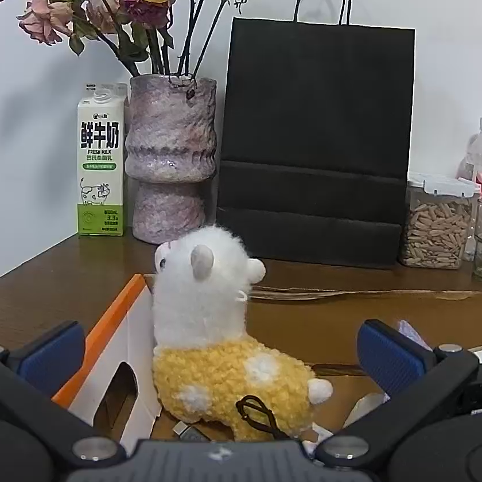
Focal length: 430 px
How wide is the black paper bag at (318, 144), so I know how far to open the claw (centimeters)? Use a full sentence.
The span of the black paper bag at (318, 144) from edge to edge is 25 cm.
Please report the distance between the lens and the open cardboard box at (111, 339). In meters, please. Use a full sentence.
The open cardboard box at (111, 339) is at a depth of 0.23 m.
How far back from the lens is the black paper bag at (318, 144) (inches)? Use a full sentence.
In camera coordinates, the black paper bag at (318, 144) has a depth of 22 in.
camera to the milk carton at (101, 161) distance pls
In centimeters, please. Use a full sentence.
The milk carton at (101, 161) appears at a camera distance of 62 cm.
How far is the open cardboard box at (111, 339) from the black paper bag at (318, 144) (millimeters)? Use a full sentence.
The 3D distance between the open cardboard box at (111, 339) and the black paper bag at (318, 144) comes to 408 mm.
